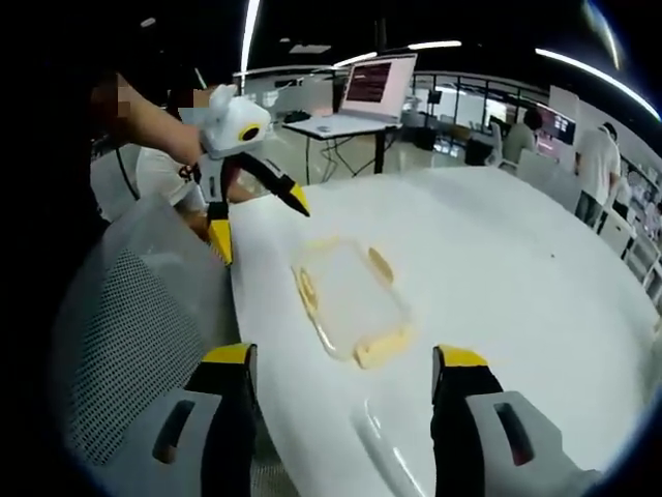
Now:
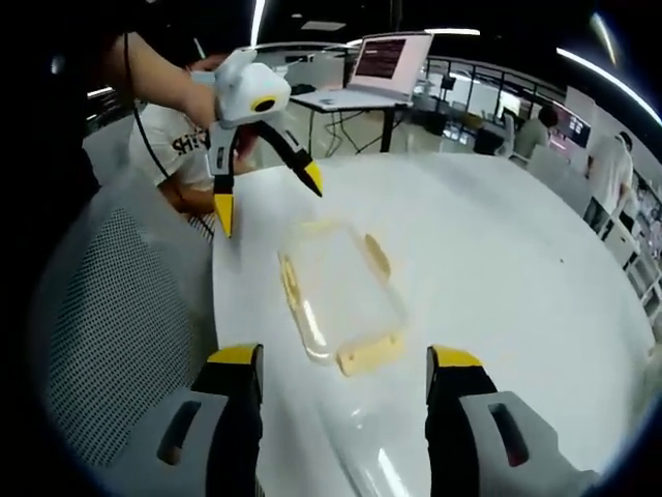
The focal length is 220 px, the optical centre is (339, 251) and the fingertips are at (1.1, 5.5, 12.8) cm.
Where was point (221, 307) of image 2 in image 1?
[243, 315]
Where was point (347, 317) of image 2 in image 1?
[358, 318]
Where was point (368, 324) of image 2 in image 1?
[378, 323]
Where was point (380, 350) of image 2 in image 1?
[391, 343]
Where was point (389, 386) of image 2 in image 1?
[401, 375]
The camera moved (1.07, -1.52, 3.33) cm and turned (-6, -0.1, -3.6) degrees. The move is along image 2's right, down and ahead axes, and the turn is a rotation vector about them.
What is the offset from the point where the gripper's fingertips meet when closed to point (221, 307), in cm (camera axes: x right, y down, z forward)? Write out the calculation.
Same point in image 1: (243, 315)
Lens distortion: too large to triangulate
Depth ≈ 21.3 cm
Right of the camera ≈ -13.1 cm
Down from the camera ≈ 6.1 cm
Offset = (right, down, depth) - fingertips = (-13.1, 6.1, 21.3) - (1.1, 5.5, 12.8) = (-14.2, 0.6, 8.5) cm
Would closing now pinch that exact spot? no
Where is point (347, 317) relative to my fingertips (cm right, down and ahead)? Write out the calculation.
Same point in image 1: (358, 318)
Lens distortion: small
Without the rotation = (358, 318) rotated by (6, 0.1, 3.6) degrees = (354, 295)
Parallax in y = 295 - 317 = -22 px
Pixels from centre = 295 - 251 = 44 px
Depth = (focal length · move down - pixels from centre · move ahead) / parallax = (220 · (-1.52) - 44 · 3.33) / (-22) = (-334.4 - 146.52) / (-22) = -480.92 / (-22) = 21.9 cm
Right of the camera ≈ 0.7 cm
Down from the camera ≈ 6.7 cm
Offset = (right, down, depth) - fingertips = (0.7, 6.7, 21.9) - (1.1, 5.5, 12.8) = (-0.4, 1.2, 9.1) cm
Would closing now pinch that exact spot? no
